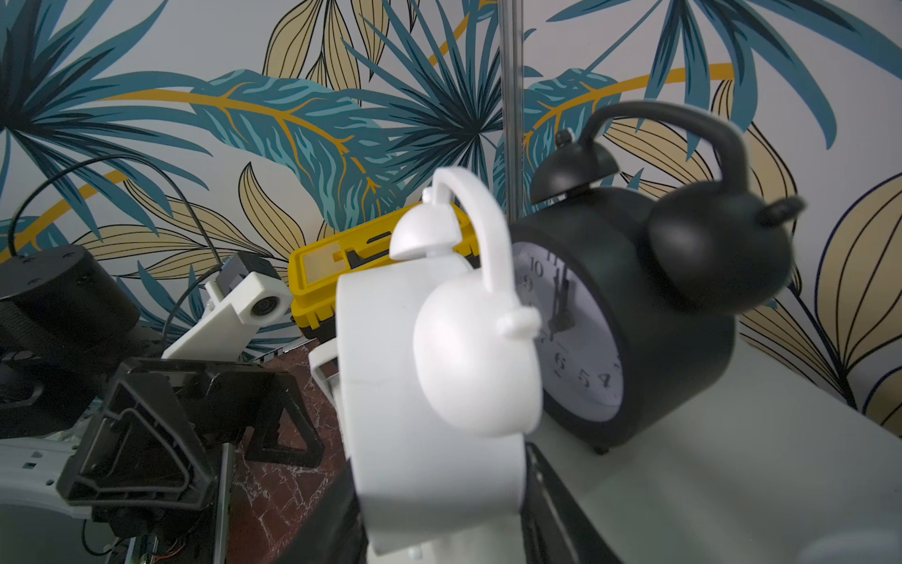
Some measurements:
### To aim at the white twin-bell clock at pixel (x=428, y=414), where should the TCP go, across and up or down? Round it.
That's 0.00 m to the left and 0.03 m up.

